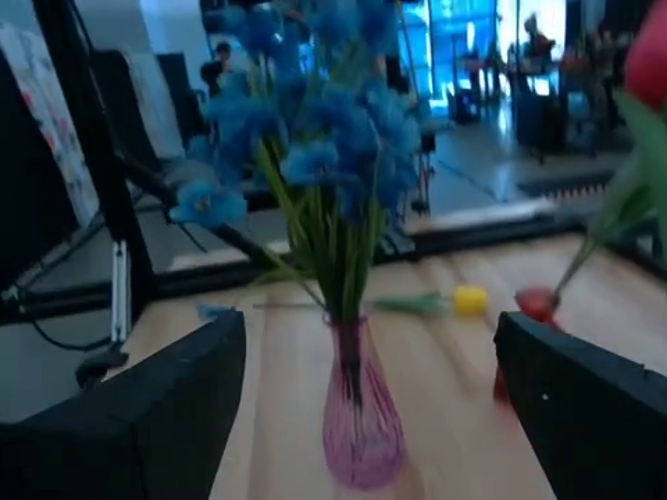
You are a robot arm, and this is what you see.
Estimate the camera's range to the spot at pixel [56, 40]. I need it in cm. ~56.5 centimeters
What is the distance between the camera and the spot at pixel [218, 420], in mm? ~88 millimeters
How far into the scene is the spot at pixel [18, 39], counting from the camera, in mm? ~3308 millimeters
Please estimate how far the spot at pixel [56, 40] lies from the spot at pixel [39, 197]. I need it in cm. ~331.3 centimeters
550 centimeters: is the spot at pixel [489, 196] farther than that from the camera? nope
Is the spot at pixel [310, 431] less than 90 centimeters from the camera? yep
